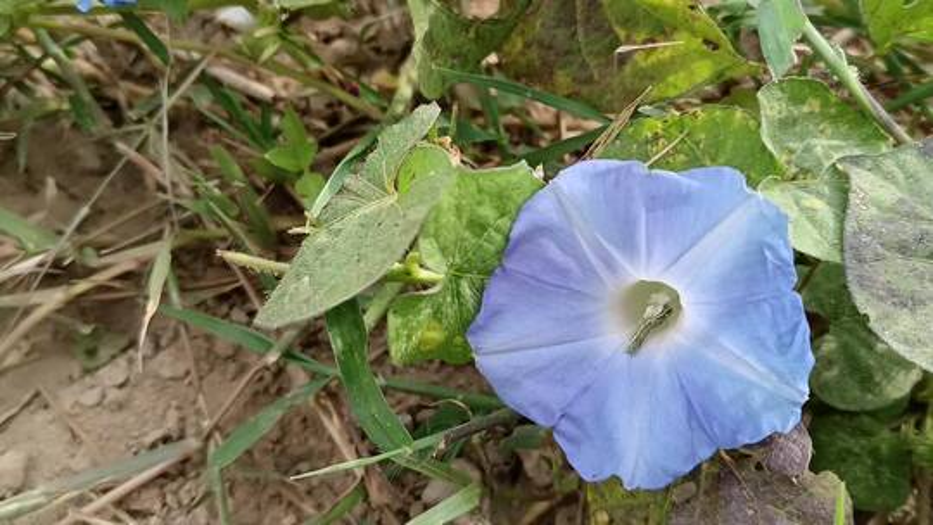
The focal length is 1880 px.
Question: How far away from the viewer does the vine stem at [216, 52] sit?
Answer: 0.485m.

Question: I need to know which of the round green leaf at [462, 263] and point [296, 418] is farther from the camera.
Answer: Point [296, 418].

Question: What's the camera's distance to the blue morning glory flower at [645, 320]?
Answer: 0.376m.

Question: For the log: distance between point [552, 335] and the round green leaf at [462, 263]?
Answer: 0.025m.

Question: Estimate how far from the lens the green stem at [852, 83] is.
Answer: 0.403m.

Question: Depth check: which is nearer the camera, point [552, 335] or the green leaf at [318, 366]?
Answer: Point [552, 335].

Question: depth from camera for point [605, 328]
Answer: 0.378m.

